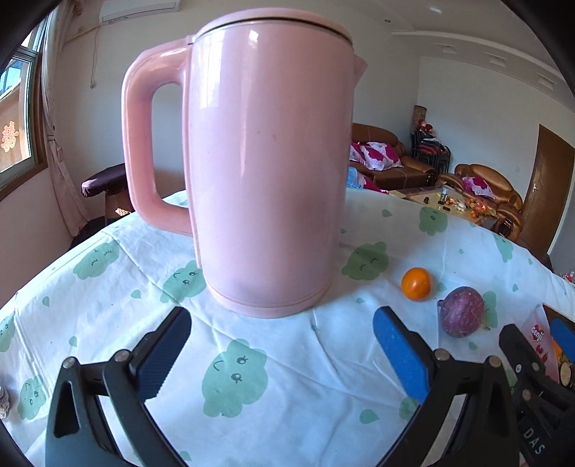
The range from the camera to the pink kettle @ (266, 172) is 131 millimetres.
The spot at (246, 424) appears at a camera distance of 106 millimetres.
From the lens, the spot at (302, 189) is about 142 millimetres away.
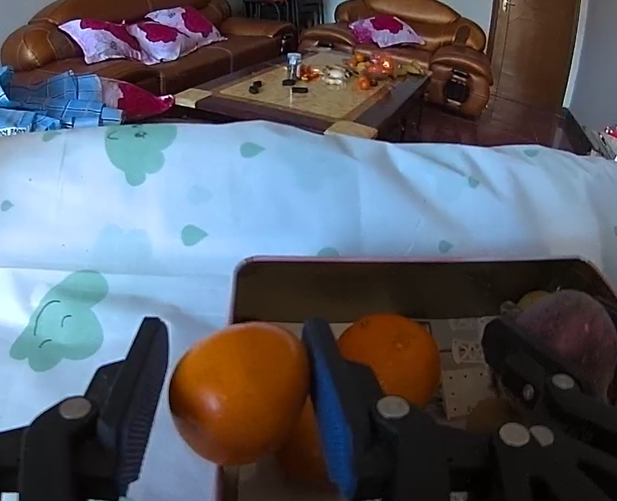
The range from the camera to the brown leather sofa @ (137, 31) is 2086 millimetres.
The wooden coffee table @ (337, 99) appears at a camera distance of 1517 millimetres.
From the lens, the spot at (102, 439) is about 66 millimetres away.
